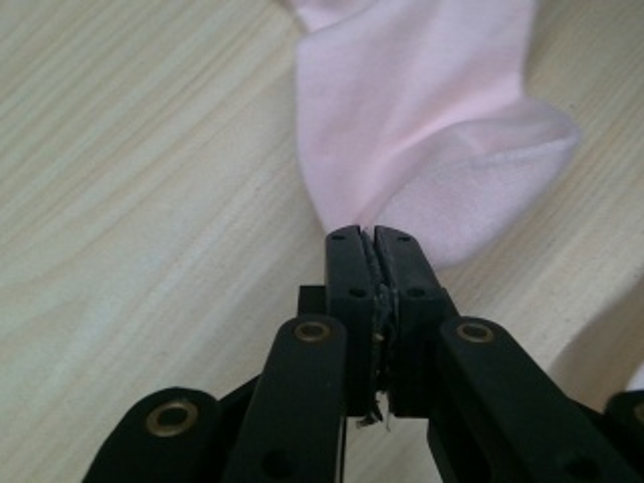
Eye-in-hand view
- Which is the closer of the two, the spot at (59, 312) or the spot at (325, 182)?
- The spot at (325, 182).
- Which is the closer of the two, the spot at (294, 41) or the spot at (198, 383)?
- The spot at (198, 383).
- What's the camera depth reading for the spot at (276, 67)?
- About 16.0 centimeters.
